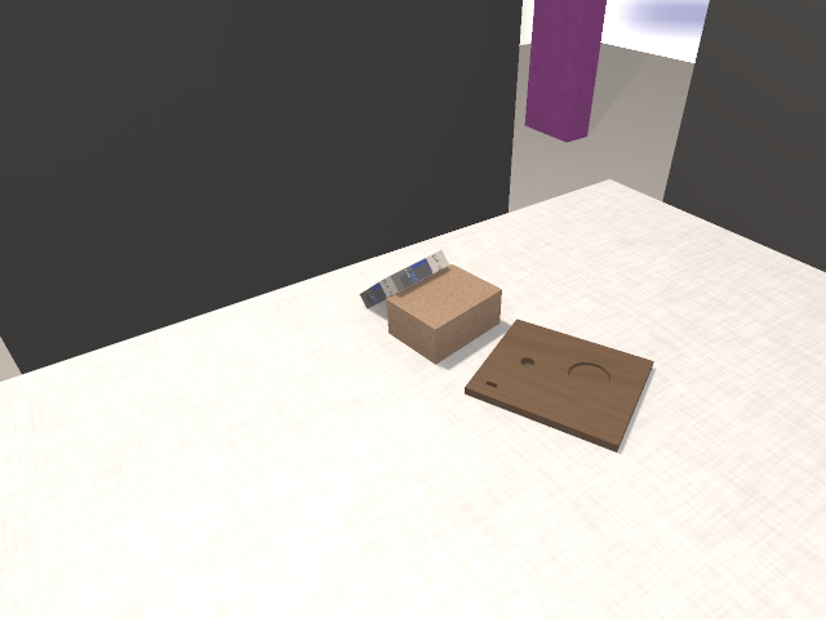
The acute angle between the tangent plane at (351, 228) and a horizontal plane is 90°.
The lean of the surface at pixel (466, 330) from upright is 0°.
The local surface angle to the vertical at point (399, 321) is 0°.
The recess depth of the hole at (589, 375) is 0.3 cm.
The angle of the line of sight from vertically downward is 54°.
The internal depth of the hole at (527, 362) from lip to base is 0.6 cm.
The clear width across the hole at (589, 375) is 3.6 cm.
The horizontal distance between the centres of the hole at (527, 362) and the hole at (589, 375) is 5.3 cm.
